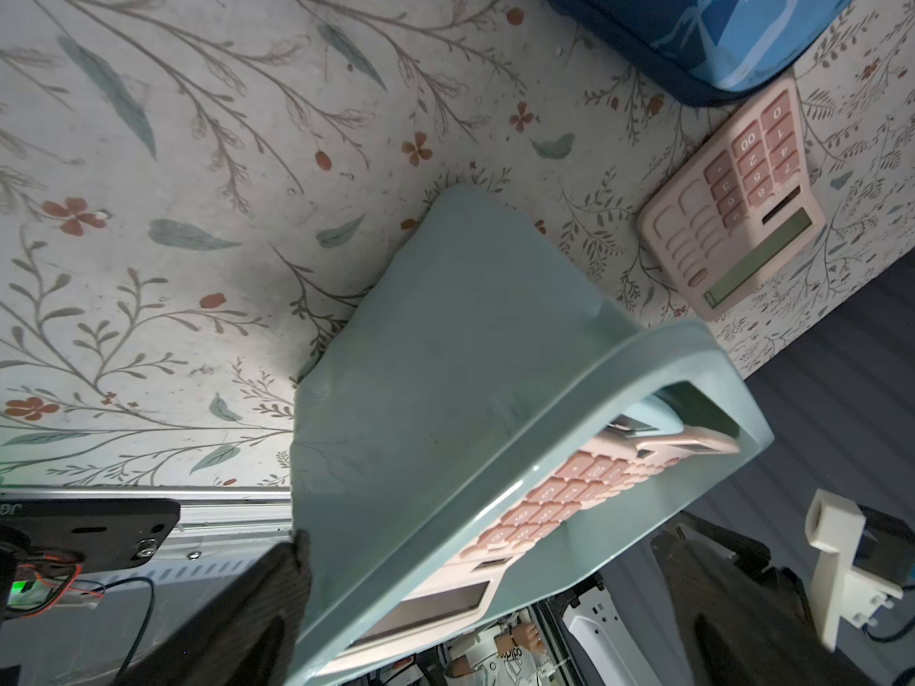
Is the pixel column number of the floral-printed white table covering at pixel [196, 160] lower than that of the image's centre column? Answer: Yes
Suppose the frame gets spun around a half turn. Would the floral-printed white table covering at pixel [196, 160] then be to the right or left of the pink calculator at pixel [734, 215]? Answer: Right
A gripper heading camera-left to come level with the pink calculator at pixel [734, 215] halts here. Which error is this, overshot or stopped short? Answer: Overshot
